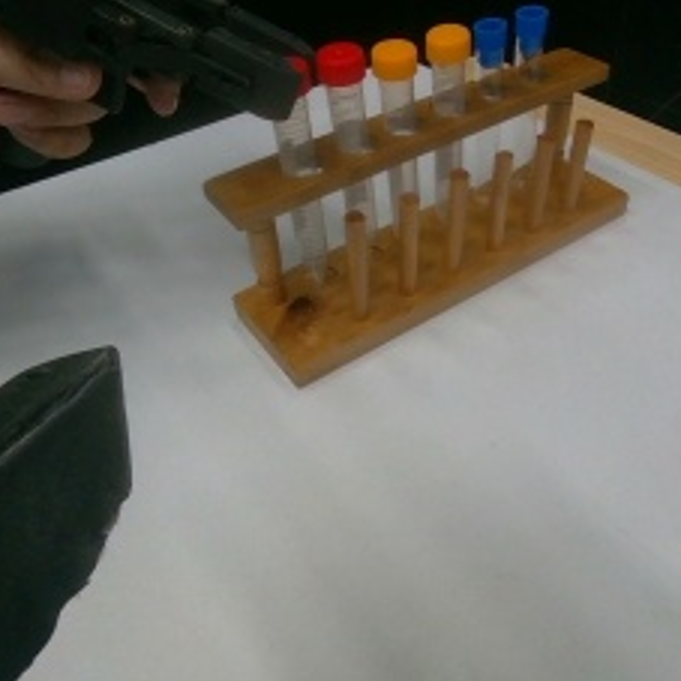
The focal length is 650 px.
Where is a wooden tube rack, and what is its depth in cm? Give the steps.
Position in the image: (436, 256)
Opposite edges: (255, 282), (587, 158)
Span in pixels = sqrt((587 - 255)^2 + (282 - 158)^2) = 354 px
Actual span ≈ 19.4 cm
Depth = focal length * actual span / span in pixels = 650 * 19.4 / 354 = 35.6 cm
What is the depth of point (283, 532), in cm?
26.2
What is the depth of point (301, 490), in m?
0.276
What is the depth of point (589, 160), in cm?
46.0
